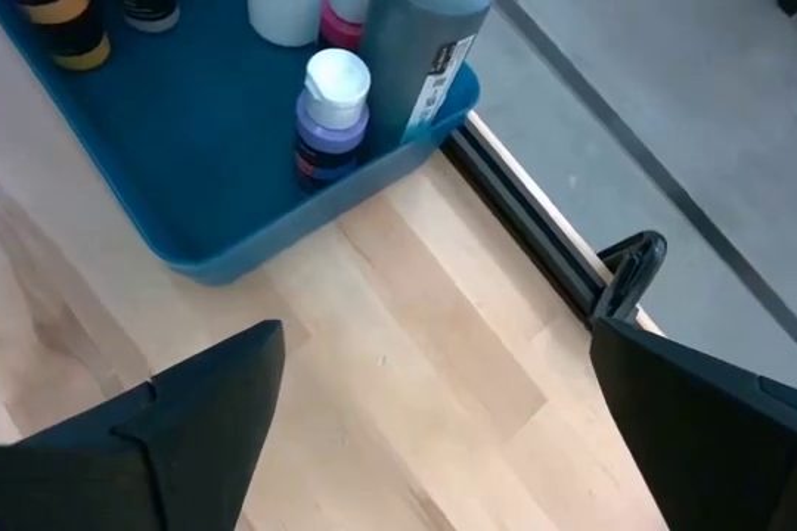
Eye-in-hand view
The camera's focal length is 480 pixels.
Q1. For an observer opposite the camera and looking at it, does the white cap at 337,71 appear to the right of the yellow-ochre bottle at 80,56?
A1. no

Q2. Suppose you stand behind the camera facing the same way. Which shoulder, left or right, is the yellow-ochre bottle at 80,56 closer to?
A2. left

